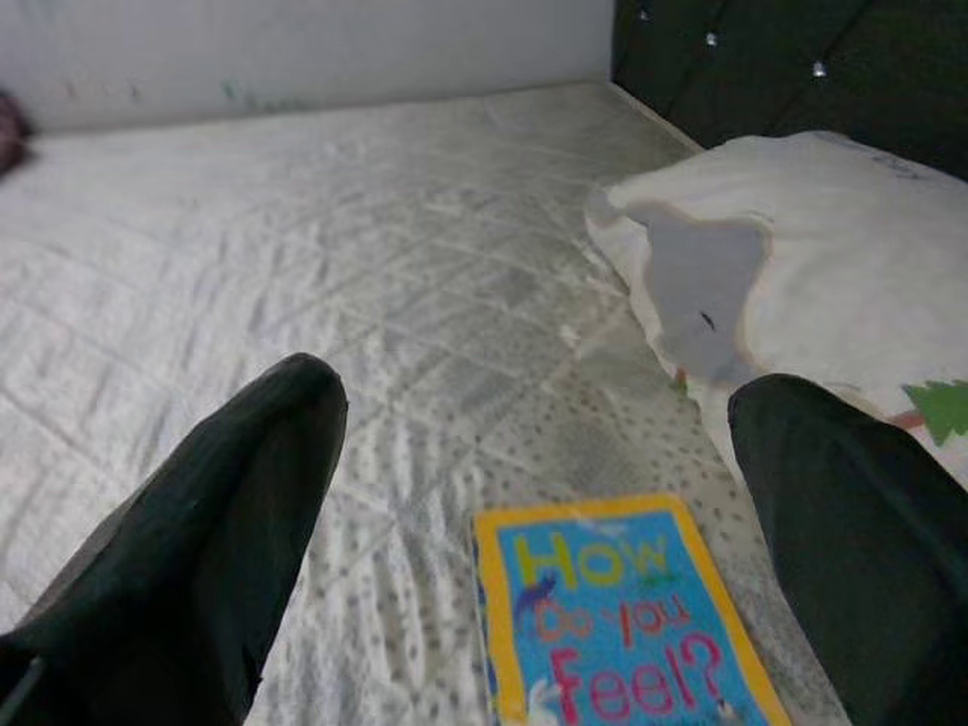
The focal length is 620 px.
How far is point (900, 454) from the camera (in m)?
0.073
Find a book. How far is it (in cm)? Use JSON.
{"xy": [610, 620], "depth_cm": 40.2}
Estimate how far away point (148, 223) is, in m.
0.927
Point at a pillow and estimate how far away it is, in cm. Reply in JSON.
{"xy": [805, 256], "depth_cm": 46.6}
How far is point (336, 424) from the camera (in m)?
0.099
